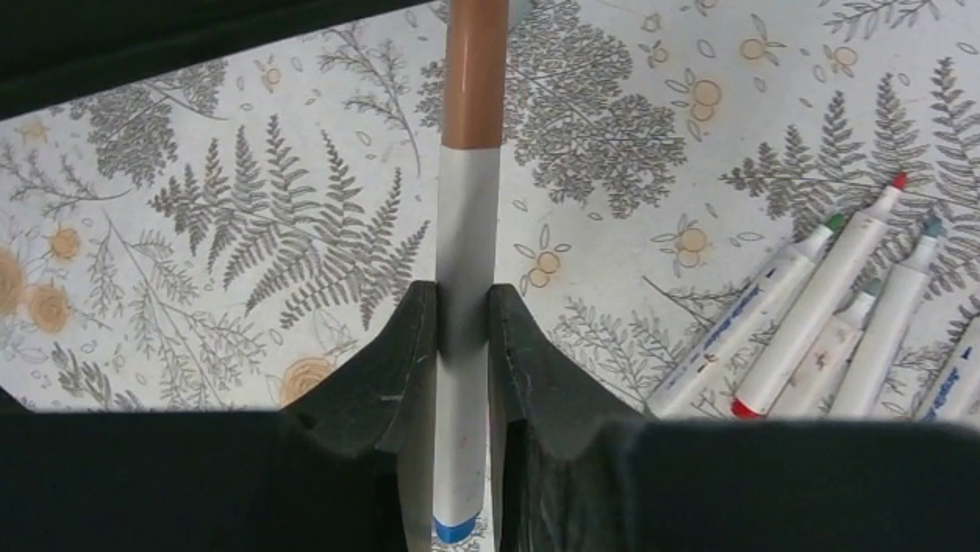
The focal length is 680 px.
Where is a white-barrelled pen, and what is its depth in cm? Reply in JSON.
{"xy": [479, 10], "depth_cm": 12.7}
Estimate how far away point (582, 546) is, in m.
0.048
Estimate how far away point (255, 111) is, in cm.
33.6
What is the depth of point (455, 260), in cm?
13.7
